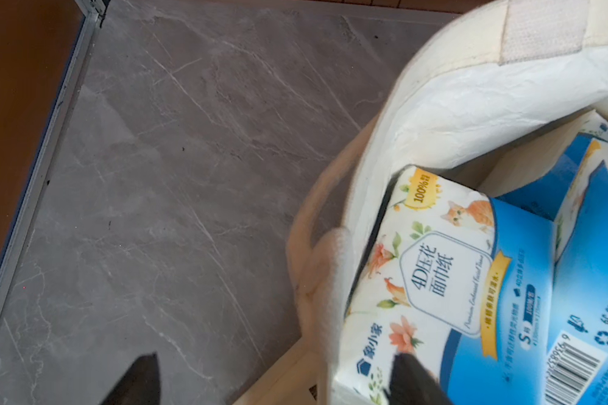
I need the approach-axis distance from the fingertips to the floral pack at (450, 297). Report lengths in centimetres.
Roughly 8.7 centimetres ahead of the tips.
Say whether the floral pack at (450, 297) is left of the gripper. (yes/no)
No.
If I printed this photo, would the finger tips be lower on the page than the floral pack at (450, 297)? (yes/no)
Yes.
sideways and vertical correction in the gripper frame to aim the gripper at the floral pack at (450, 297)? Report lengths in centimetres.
Go 8.5 centimetres right and 6.7 centimetres down.
